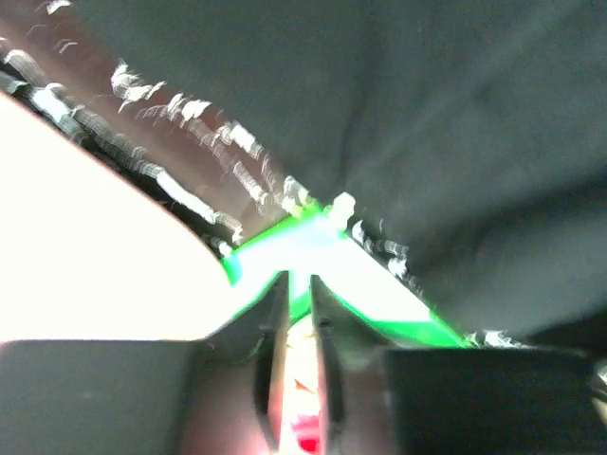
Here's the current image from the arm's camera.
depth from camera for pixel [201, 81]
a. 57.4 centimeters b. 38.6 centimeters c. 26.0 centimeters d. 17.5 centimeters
d
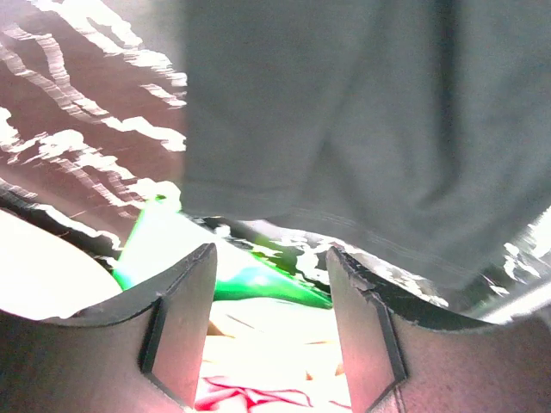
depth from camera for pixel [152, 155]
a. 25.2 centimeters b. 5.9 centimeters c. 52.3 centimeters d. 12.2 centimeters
a
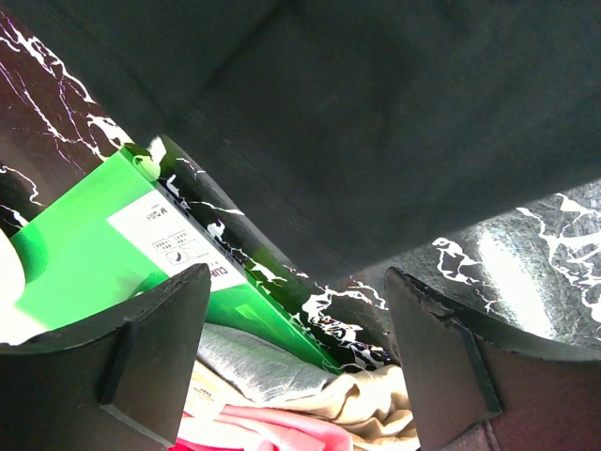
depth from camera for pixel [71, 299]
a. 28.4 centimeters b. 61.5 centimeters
a
